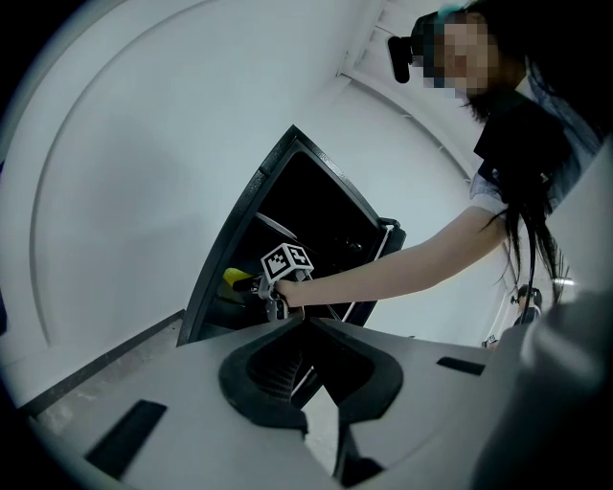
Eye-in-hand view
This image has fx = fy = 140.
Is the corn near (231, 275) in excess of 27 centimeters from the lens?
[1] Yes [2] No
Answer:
1
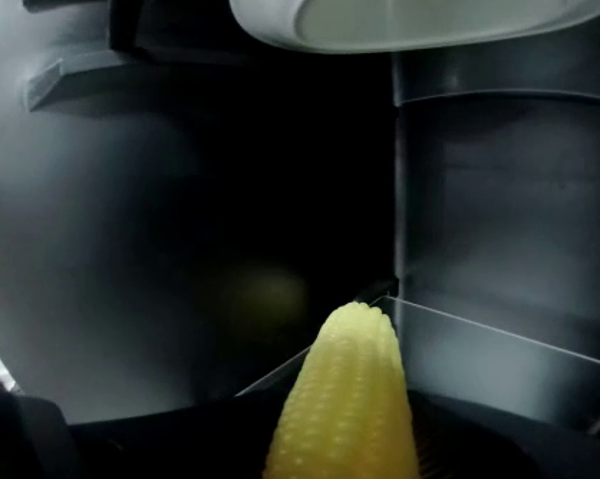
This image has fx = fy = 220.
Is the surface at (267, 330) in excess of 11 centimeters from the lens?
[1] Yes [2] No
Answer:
1
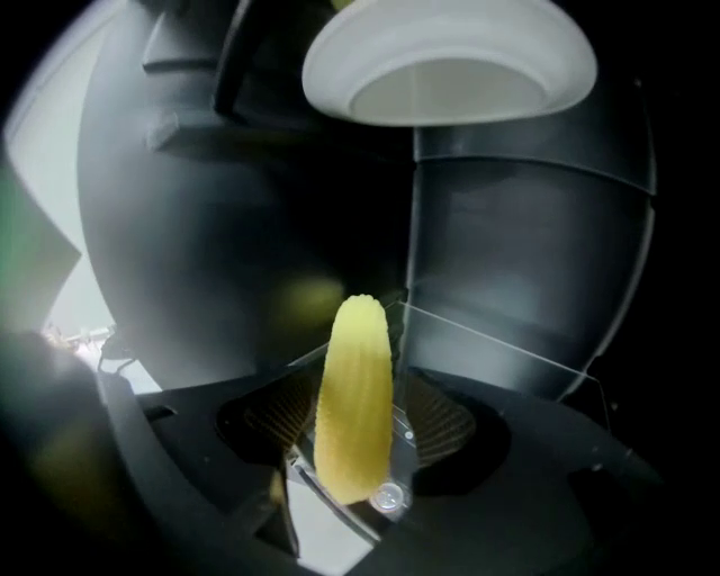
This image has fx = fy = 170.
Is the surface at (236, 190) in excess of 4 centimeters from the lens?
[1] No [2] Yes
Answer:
2
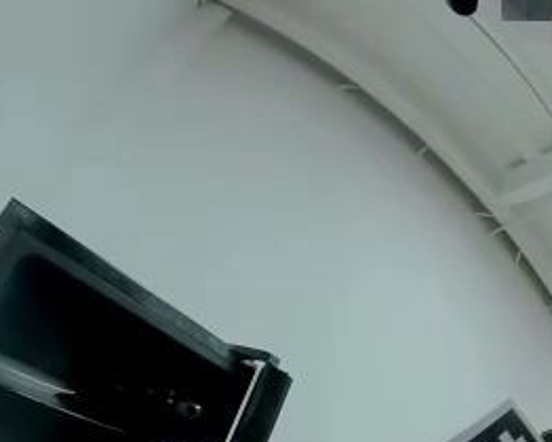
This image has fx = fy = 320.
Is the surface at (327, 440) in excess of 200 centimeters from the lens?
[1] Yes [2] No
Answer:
2
